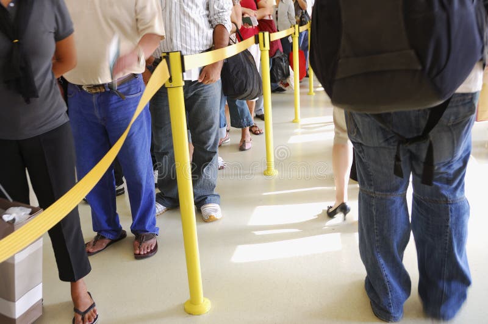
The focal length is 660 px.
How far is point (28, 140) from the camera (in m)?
2.47
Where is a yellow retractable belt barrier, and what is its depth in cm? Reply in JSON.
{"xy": [185, 185], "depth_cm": 260.6}
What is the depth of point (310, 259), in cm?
300.6
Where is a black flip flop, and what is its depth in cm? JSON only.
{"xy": [110, 243], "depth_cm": 325.4}
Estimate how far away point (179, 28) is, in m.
3.18
